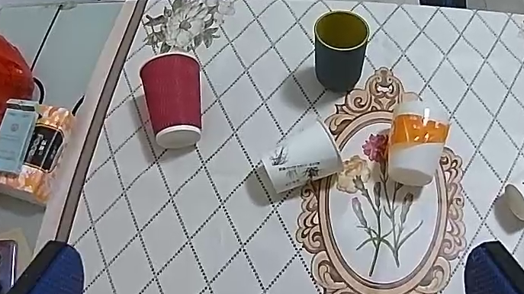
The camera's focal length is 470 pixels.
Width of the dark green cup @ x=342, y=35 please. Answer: approximately 6.6 centimetres
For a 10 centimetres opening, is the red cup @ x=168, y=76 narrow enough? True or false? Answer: true
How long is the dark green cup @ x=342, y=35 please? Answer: approximately 11.7 centimetres
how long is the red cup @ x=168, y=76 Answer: approximately 12.8 centimetres
